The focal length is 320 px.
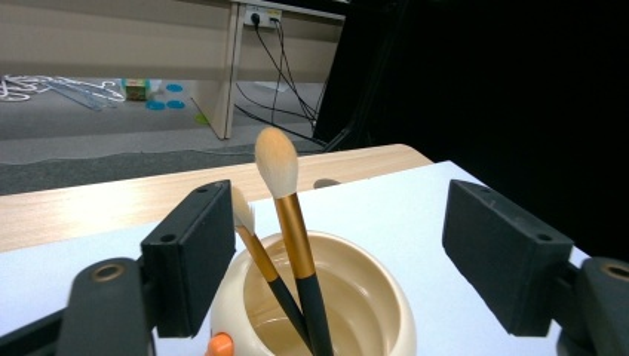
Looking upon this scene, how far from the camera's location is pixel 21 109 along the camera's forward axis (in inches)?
58.89

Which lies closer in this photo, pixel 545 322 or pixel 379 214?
pixel 545 322

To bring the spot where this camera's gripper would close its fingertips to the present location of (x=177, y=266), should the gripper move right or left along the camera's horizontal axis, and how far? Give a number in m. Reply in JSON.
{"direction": "left", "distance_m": 0.038}

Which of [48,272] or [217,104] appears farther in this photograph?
[217,104]

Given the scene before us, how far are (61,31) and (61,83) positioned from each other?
34.11 inches

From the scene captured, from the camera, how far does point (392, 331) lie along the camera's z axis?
0.525 feet

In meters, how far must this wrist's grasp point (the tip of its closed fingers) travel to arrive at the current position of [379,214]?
0.287

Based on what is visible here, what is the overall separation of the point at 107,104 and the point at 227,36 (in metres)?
0.845

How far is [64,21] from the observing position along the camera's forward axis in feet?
3.587

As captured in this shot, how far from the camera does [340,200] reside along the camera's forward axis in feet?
1.284

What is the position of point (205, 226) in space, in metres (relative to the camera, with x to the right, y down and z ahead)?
(-0.027, 0.012, 0.079)

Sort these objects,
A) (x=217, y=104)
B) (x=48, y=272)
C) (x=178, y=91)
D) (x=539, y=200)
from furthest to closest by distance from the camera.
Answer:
(x=178, y=91) > (x=217, y=104) > (x=539, y=200) > (x=48, y=272)

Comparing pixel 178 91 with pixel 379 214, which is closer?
pixel 379 214

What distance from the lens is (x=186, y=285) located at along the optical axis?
2.69 inches

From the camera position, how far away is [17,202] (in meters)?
0.302

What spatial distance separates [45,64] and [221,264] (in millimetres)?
1475

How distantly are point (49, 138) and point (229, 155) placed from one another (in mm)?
757

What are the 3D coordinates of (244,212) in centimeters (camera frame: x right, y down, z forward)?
(-3.0, 1.5, 13.9)

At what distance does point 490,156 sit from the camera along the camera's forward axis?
1017 millimetres

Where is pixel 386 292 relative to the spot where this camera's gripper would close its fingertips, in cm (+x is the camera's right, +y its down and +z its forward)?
(3.0, 5.5, 6.2)

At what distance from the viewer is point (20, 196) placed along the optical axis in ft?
1.015

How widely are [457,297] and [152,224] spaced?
11.68 inches

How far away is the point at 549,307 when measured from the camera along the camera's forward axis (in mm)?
71

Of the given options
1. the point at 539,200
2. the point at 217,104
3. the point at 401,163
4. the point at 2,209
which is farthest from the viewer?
the point at 217,104

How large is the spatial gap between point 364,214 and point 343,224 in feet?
0.125

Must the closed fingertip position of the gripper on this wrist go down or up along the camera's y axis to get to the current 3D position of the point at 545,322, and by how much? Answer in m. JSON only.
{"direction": "down", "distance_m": 0.025}

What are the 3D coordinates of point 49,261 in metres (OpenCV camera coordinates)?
(-0.202, 0.064, 0.243)
